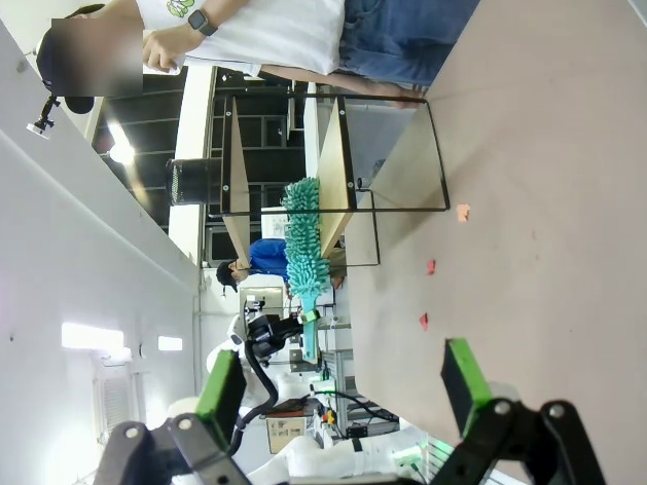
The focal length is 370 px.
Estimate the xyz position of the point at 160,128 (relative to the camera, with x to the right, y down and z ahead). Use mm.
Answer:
(-2675, -1882, 5520)

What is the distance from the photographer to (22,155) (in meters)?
1.627

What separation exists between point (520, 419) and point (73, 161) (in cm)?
288.9

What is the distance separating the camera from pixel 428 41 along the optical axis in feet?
2.206

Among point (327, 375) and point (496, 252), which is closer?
point (496, 252)

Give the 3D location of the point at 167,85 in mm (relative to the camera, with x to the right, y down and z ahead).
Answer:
(-2732, -2757, 5702)

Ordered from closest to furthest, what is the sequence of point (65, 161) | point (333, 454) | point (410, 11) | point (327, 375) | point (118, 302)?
point (410, 11), point (333, 454), point (65, 161), point (327, 375), point (118, 302)

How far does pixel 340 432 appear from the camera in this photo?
2.328 metres

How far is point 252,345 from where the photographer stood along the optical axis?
2.716 ft

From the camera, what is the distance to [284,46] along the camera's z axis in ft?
2.236

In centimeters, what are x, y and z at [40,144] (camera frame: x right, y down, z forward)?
(-177.9, -62.8, 179.4)

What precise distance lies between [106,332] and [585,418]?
10.477ft

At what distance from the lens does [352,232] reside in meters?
1.227

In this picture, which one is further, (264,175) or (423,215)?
(264,175)

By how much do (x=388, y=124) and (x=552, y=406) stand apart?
2.289 meters

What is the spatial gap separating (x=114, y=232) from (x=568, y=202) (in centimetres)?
336.8

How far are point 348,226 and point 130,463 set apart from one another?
47.44 inches

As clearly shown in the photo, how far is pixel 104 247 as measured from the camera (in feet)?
8.983

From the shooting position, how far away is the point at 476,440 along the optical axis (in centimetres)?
8.4

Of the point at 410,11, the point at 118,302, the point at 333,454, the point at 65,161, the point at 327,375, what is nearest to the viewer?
the point at 410,11

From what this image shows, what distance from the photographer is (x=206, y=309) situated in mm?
5424

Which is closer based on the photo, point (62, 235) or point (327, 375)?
point (62, 235)

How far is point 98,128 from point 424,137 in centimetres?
679.5
